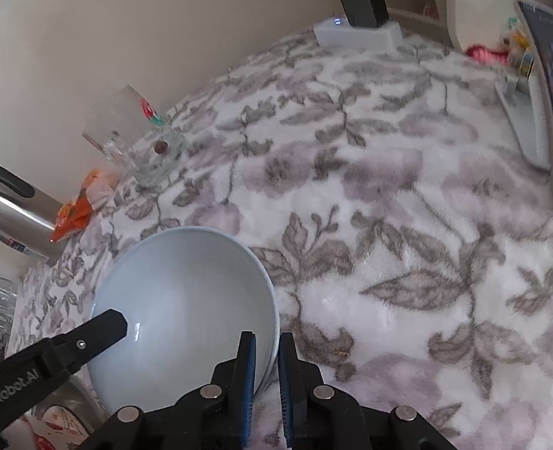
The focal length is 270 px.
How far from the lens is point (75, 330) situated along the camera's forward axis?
0.10 metres

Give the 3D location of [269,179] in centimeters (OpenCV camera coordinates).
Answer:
(-0.6, -3.8, 22.4)

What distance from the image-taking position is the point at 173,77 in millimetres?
413

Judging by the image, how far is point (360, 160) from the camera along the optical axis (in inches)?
7.66

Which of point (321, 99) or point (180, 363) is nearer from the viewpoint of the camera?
point (180, 363)

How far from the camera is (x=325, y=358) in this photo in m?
0.14

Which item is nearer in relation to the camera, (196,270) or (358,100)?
(196,270)

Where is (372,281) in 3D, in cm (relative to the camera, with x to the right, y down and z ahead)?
(5.7, 3.2, 14.9)

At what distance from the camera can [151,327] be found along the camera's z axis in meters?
0.15

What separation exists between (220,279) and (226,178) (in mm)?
125

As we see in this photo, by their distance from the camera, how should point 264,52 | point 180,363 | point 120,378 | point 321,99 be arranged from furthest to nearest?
1. point 264,52
2. point 321,99
3. point 180,363
4. point 120,378

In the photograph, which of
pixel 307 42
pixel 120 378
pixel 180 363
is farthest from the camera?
pixel 307 42

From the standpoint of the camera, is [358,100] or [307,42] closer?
[358,100]

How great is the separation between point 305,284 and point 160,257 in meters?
0.09

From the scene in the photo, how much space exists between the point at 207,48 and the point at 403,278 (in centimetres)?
47.4

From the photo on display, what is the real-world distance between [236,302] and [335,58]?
314 mm

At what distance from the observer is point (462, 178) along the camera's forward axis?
0.15 m

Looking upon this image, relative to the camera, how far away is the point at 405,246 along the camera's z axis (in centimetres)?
15.0

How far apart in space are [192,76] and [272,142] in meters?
0.30

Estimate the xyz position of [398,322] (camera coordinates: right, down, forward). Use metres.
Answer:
(0.068, 0.051, 0.130)

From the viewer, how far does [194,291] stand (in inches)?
6.10

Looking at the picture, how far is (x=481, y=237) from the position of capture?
13.0 centimetres
